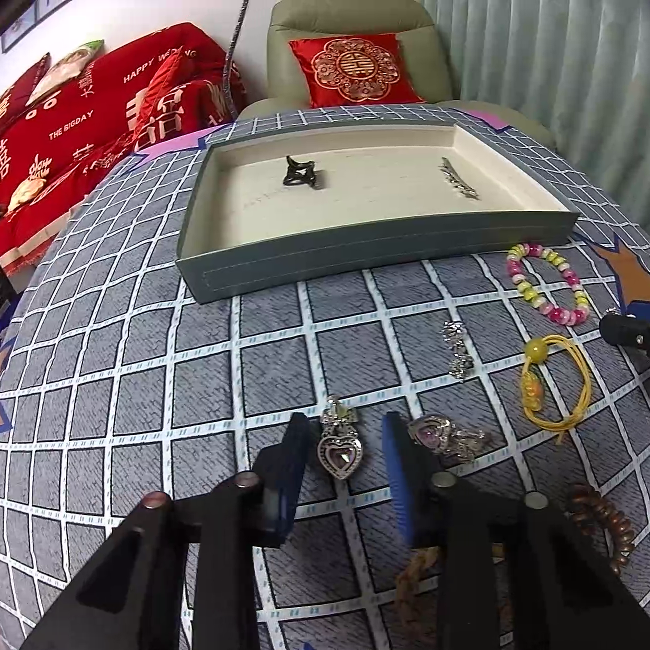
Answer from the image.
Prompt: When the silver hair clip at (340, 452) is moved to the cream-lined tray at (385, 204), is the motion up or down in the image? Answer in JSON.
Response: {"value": "up"}

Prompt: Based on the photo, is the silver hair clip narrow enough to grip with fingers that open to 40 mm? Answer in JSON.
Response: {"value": true}

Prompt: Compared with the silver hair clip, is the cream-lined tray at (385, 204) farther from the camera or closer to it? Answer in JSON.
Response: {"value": "farther"}

